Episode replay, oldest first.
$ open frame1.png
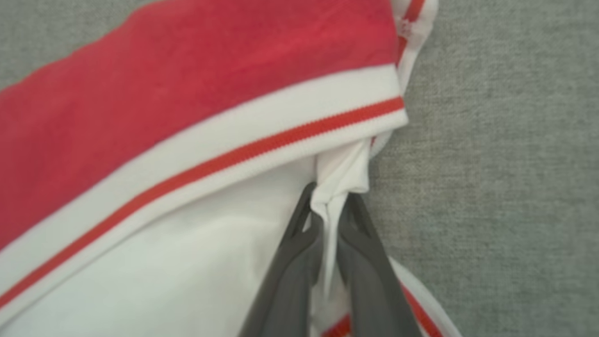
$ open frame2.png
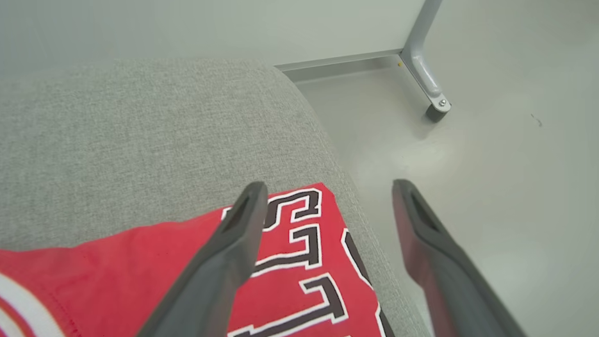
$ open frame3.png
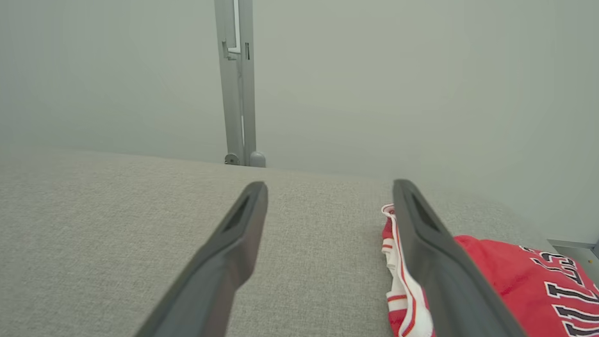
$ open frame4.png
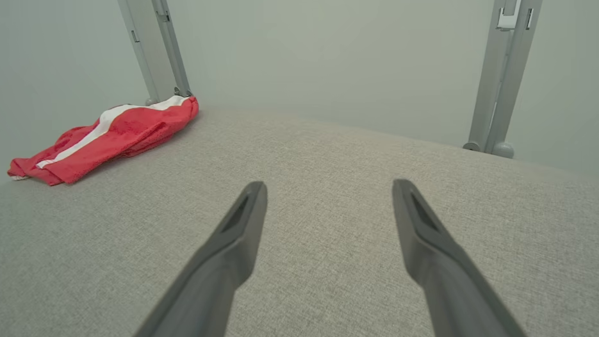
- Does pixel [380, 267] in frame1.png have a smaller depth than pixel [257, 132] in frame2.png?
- yes
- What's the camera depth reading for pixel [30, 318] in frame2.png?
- 13.6 cm
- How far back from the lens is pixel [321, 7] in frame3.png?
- 63.0 cm
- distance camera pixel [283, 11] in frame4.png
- 80.0 cm
